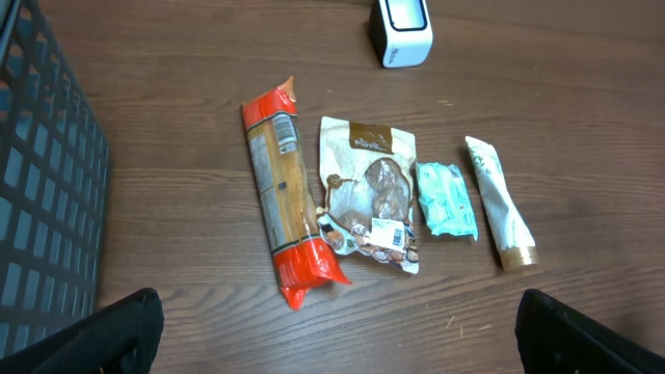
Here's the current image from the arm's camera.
tcp to the small teal packet at (x=444, y=201) along the approach axis, how far
(in m)
0.359
What's the spacing between the jaw tips and the grey plastic basket at (x=54, y=145) (m)?
0.293
Work out how far the gripper fingertips are from the orange-ended long packet at (x=303, y=256). (in m)
0.299
need to line the fingers up with the small teal packet at (x=444, y=201), which way, left or right?
right
